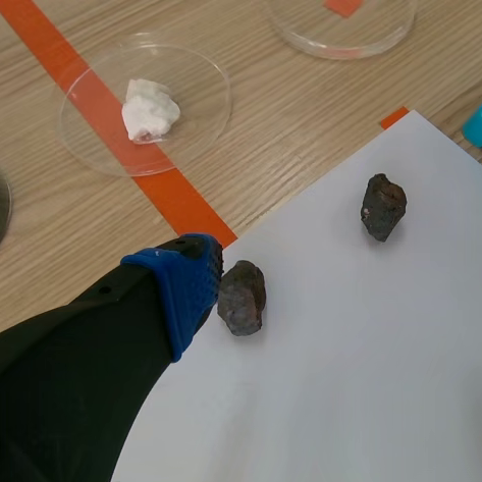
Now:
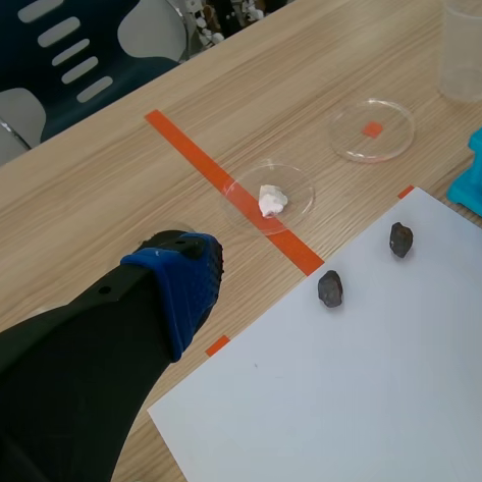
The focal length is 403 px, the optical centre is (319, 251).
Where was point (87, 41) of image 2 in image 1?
out of view
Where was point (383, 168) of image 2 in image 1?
[357, 72]
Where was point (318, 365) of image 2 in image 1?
[204, 456]
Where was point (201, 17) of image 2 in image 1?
out of view
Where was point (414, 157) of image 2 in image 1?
[411, 58]
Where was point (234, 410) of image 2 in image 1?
out of view
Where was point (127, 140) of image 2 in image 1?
out of view
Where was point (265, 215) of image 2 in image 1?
[134, 137]
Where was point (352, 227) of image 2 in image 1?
[294, 174]
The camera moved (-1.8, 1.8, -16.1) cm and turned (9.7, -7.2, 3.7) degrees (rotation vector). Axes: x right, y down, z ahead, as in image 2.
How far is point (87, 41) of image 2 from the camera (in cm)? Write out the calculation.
Match in image 1: out of view, so can't triangulate
Estimated depth ≈ 101.4 cm
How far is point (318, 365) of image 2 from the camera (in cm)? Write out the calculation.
Match in image 1: (204, 456)
Lens distortion: small
With the camera's turn undone = (204, 456) rotated by (-9.7, 7.2, -3.7) degrees = (264, 550)
Parallax in y = 550 − 365 = 185 px
Pixels from centre = 550 − 251 = 299 px
Depth = (focal length × move down − pixels from centre × move ahead) / parallax = (403 × 1.8 − 299 × (-16.1)) / 185 = (725.4 − (-4813.9)) / 185 = 5539.3 / 185 = 29.9 cm
